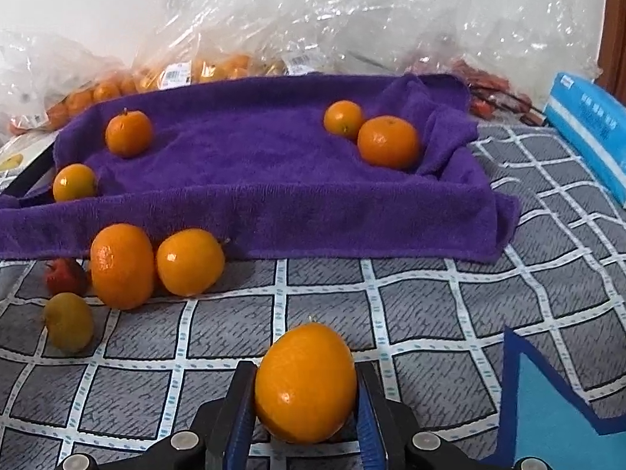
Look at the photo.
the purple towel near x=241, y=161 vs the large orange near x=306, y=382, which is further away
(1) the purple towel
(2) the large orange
1
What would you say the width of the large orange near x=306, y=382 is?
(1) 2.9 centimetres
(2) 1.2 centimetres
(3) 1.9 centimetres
1
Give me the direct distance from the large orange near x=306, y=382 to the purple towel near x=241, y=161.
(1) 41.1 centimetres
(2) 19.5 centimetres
2
